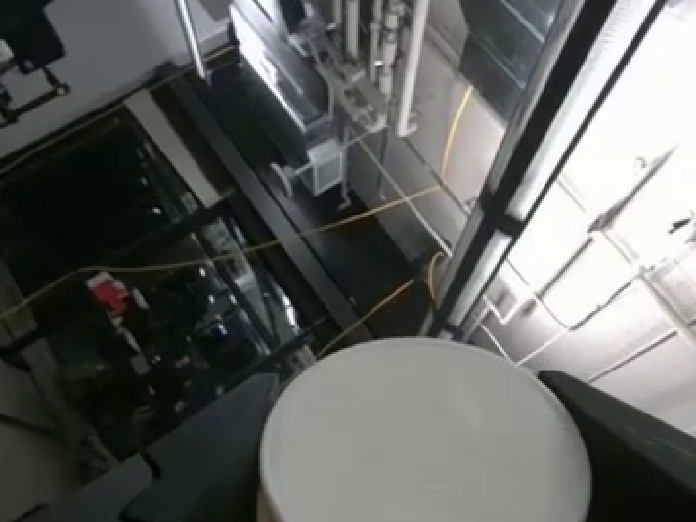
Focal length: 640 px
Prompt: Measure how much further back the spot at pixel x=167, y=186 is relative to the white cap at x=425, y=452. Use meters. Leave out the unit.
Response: 5.10

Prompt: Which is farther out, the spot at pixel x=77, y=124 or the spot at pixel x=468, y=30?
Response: spot at pixel x=77, y=124

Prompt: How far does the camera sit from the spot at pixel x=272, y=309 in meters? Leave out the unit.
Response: 4.82

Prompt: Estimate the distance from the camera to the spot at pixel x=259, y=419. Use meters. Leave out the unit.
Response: 0.09

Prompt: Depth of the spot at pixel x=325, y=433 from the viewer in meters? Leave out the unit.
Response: 0.09

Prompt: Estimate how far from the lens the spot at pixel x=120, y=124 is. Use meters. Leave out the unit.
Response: 5.41

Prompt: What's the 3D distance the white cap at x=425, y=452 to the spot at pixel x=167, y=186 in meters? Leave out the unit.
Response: 5.35

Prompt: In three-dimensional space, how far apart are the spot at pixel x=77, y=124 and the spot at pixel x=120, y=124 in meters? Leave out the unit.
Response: 0.35

